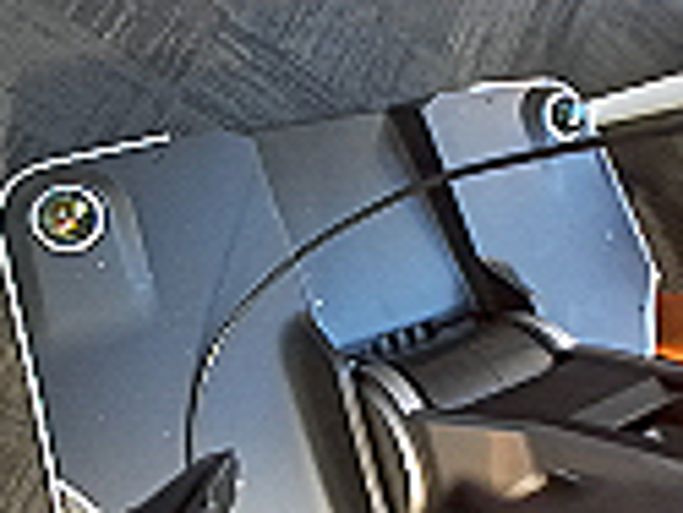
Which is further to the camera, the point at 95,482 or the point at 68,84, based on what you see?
the point at 68,84

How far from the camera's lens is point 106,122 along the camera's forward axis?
2.099 ft

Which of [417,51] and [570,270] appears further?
[417,51]

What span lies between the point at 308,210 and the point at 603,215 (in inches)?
13.72

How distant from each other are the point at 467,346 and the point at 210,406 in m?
0.21

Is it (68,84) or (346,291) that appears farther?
(68,84)

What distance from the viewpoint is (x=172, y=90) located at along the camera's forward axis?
683mm

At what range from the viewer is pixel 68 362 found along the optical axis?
0.35 m

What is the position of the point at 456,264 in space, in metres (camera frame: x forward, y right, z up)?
(0.521, 0.117, -0.009)

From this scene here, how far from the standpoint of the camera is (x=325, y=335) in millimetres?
427

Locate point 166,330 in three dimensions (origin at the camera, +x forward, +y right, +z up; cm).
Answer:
(38.6, -14.2, -6.0)

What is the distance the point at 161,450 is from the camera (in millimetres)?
365

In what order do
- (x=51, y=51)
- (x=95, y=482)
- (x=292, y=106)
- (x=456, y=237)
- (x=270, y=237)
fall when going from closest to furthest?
(x=95, y=482) → (x=270, y=237) → (x=456, y=237) → (x=51, y=51) → (x=292, y=106)

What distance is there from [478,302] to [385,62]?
492 mm

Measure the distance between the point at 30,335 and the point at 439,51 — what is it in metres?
0.79

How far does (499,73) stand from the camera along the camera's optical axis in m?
0.93

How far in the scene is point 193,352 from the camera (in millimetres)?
390

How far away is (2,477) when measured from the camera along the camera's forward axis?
0.55 m

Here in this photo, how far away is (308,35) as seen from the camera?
0.79m

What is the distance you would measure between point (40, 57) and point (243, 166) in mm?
393

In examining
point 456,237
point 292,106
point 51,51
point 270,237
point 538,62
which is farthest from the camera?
point 538,62

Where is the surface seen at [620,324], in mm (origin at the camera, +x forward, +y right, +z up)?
(568, 305, -76)

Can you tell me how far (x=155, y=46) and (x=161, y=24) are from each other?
3.5 centimetres
